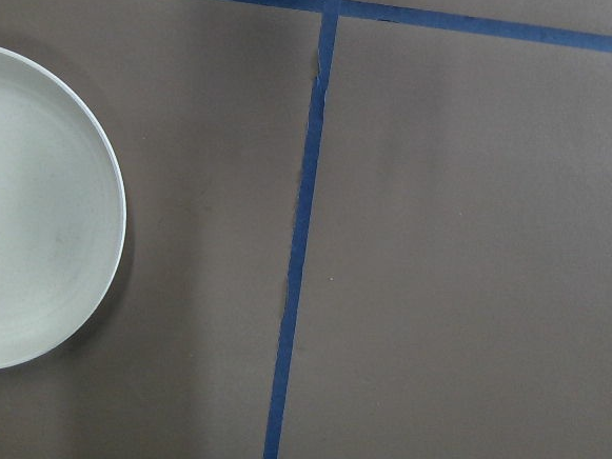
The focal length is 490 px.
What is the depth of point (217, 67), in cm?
31.4
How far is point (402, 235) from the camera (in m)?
0.327
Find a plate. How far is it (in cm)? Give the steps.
Position in the image: (12, 206)
Edges: (32, 61), (32, 359)
Span in the image = 359 - 61 = 298 px
Physical span ≈ 18.8 cm
Depth = focal length * physical span / span in the image = 490 * 18.8 / 298 = 30.9 cm
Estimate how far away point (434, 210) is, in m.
0.325
